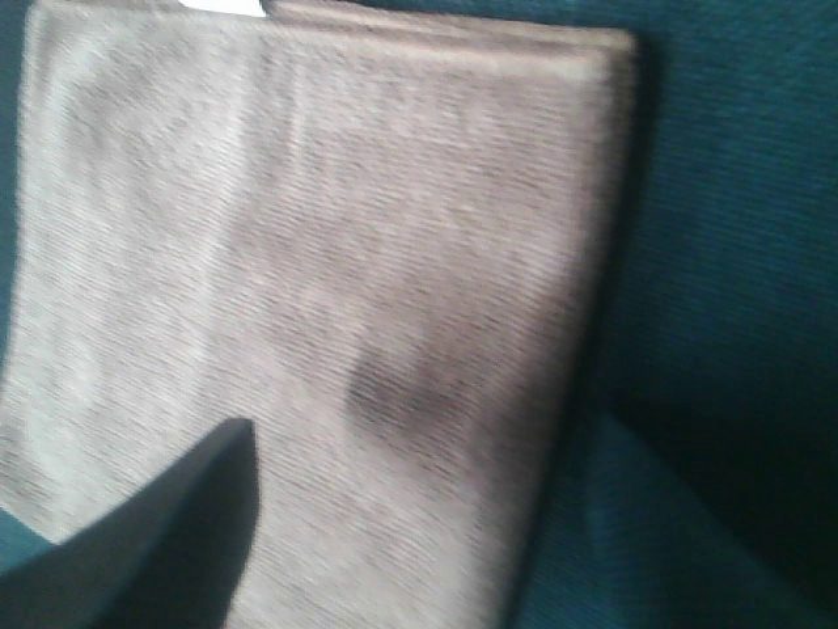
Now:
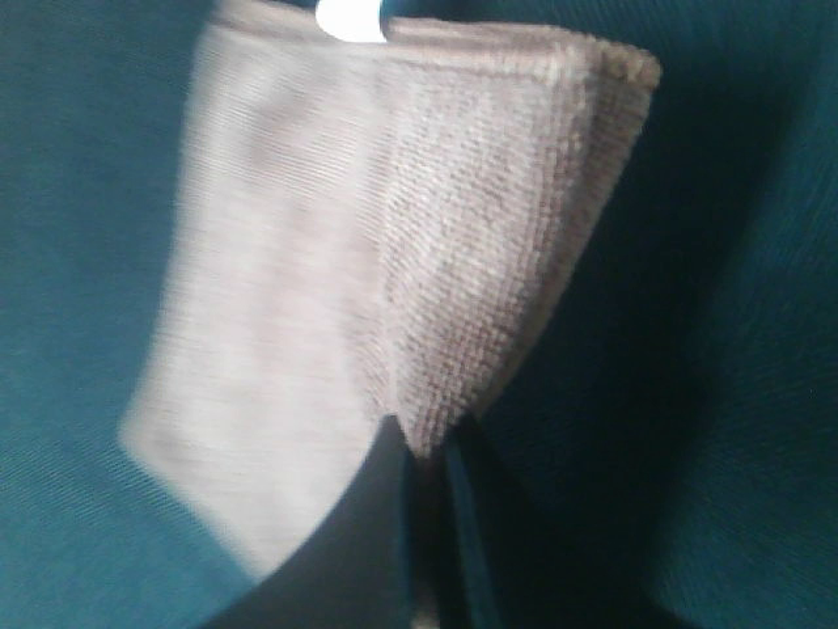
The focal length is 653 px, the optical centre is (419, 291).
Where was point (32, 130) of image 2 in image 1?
out of view
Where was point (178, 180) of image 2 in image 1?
[11, 176]
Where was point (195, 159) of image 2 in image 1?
[23, 149]
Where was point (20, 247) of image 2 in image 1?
out of view
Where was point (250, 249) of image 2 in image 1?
[86, 250]
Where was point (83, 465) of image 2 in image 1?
out of view
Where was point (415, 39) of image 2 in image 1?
out of view
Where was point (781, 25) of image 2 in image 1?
out of view
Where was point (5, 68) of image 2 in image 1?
out of view
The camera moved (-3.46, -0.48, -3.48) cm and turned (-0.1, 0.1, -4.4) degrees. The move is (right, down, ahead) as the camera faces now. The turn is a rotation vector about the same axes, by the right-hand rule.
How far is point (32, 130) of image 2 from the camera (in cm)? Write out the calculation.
Match in image 1: out of view, so can't triangulate
Depth ~ 28.0 cm
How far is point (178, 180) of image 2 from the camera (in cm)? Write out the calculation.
Match in image 1: (11, 176)
Lens distortion: small
Corrected for the turn = (11, 176) rotated by (0.1, -0.1, 4.4) degrees = (19, 144)
Disparity in x = 19 - 178 = -159 px
Pixels from centre = 19 - 419 = -400 px
Depth = (focal length * move right - pixels from centre * move ahead) / disparity = (653 * (-3.46) - (-400) * (-3.48)) / (-159) = (-2259.38 - 1392) / (-159) = -3651.38 / (-159) = 23.0 cm
